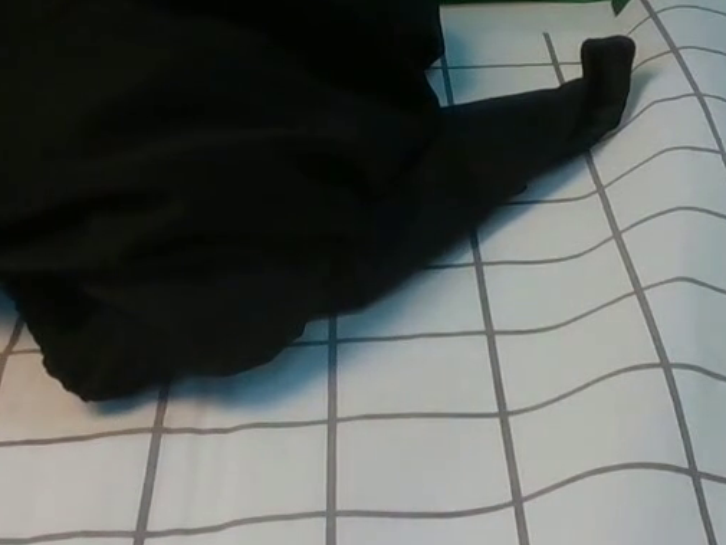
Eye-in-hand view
Length of the straight line joining the tablecloth seen at (434, 531) and pixel (679, 275), in cm? Answer: 13.0
What distance separates pixel (22, 387) from the camera, in cm? Answer: 38.4
Depth-wise, which is further back, the tablecloth seen at (434, 531) or pixel (377, 217)? Answer: pixel (377, 217)
Give me the depth of pixel (653, 112). (Unit: cm) Answer: 47.2
